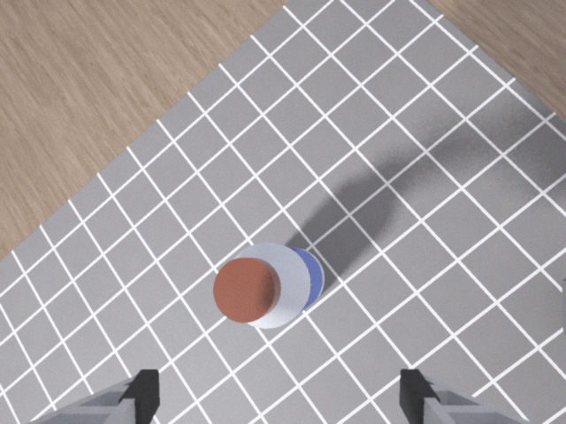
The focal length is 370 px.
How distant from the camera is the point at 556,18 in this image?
116.7cm

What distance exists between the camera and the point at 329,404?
27.9 centimetres

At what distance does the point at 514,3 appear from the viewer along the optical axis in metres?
1.201

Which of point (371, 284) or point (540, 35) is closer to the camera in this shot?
point (371, 284)

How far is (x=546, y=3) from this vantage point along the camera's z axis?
3.871 ft

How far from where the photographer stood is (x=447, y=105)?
289 millimetres

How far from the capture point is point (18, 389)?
0.338m

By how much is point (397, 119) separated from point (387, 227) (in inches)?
3.40

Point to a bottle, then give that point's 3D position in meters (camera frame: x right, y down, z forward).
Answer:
(264, 284), at (-0.008, 0.033, 0.171)

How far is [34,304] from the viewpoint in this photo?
346 mm

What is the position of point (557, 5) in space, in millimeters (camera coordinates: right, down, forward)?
(864, -649, 1172)

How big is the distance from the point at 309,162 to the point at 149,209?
0.149m

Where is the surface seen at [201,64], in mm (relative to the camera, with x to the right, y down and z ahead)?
(-312, -561, 1420)

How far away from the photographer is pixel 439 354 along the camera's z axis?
267mm

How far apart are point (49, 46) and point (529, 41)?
6.014 feet

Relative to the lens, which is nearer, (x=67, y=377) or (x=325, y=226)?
(x=325, y=226)

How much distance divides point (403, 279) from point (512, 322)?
77mm

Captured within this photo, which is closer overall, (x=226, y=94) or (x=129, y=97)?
(x=226, y=94)
